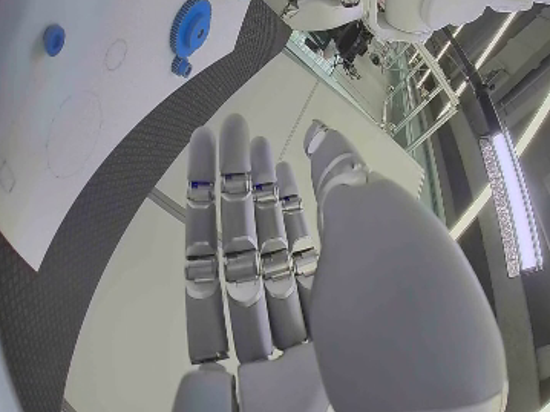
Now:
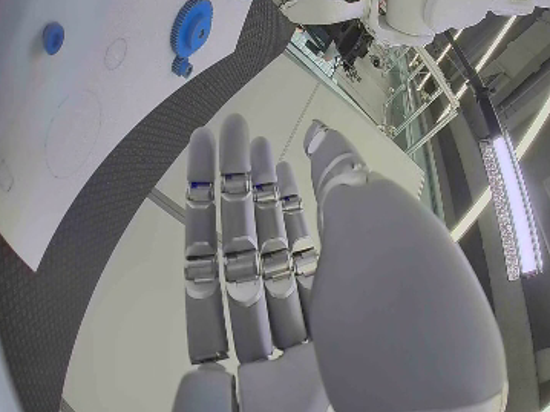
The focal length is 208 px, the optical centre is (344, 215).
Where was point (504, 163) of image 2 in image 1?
[504, 160]
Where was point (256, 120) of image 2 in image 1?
[256, 119]
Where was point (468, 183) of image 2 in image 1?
[467, 179]
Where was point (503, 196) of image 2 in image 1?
[503, 194]
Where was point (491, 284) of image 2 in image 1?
[491, 280]
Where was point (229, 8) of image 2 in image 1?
[227, 7]
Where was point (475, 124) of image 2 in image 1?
[475, 122]
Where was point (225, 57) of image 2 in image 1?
[224, 56]
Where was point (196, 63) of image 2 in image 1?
[196, 63]
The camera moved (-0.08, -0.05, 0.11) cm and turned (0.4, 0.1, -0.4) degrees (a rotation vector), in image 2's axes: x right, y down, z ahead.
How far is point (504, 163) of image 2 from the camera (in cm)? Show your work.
Same point in image 1: (504, 160)
Lens distortion: too large to triangulate
Estimated depth ≈ 53.4 cm
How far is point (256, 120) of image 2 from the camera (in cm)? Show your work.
Same point in image 1: (256, 119)
Lens distortion: too large to triangulate
Estimated depth ≈ 116.2 cm
